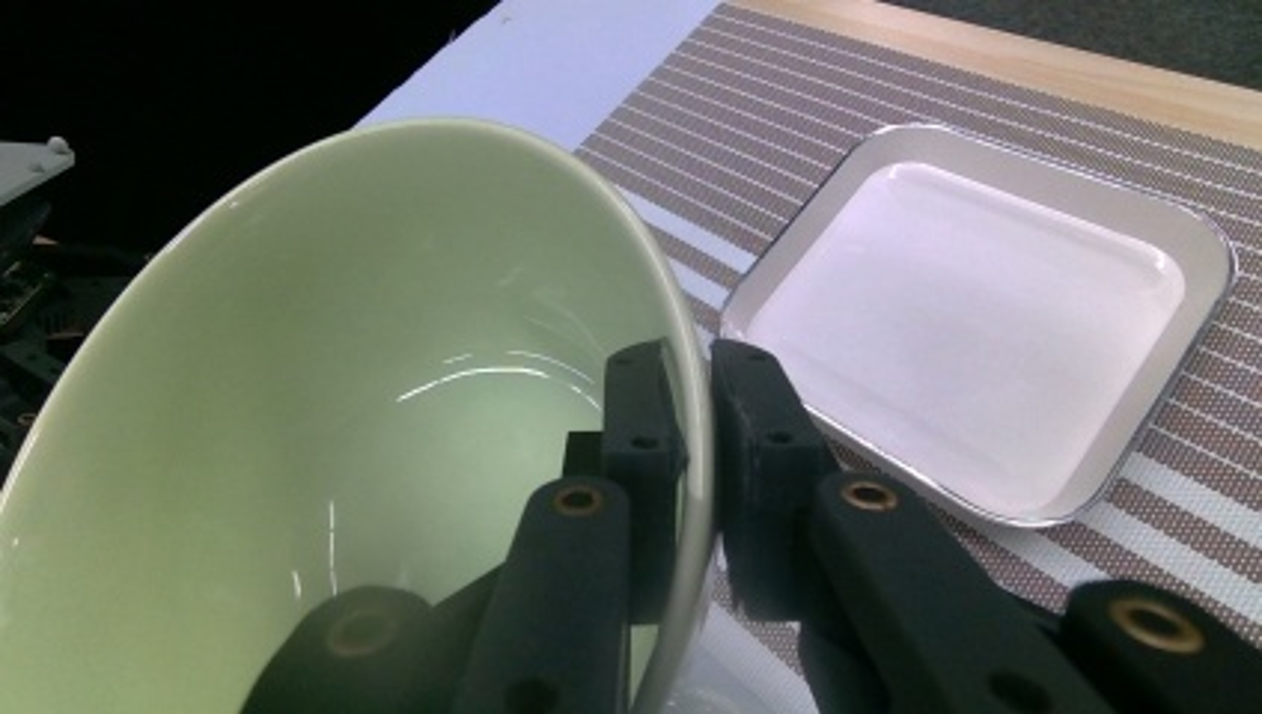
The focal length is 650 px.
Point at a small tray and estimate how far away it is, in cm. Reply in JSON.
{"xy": [980, 298], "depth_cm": 27.0}
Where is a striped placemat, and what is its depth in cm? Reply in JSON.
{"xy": [748, 114], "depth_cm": 35.8}
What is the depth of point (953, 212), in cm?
29.3
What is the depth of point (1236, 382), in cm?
23.1
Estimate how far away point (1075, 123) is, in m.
0.30
